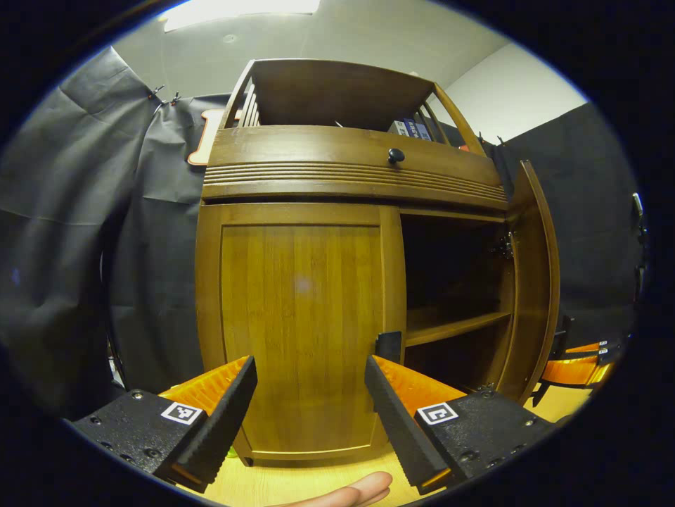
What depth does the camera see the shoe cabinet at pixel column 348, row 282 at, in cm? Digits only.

26.2

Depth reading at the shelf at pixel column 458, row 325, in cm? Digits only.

32.5

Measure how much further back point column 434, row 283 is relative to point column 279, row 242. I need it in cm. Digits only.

36.4

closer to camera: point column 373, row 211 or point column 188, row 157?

point column 373, row 211

